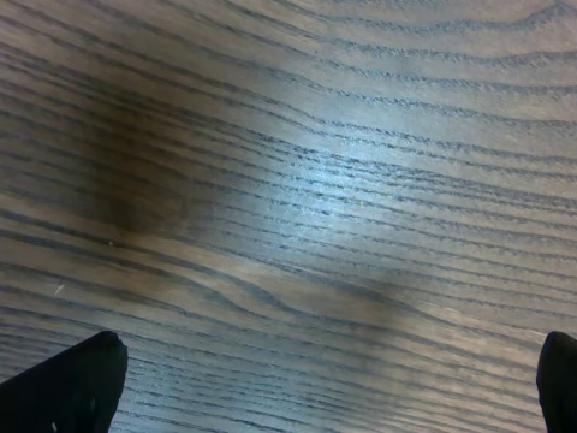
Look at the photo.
From the camera's viewpoint, the closer of the spot at <144, 215> and the spot at <114, 386> is the spot at <114, 386>.
Going straight from the spot at <225, 53> to the spot at <500, 196> covers 4.3 in.
The depth of the spot at <500, 196> is 5.5 in.
The distance between the camera and the spot at <162, 196> comes out to 5.0 in.
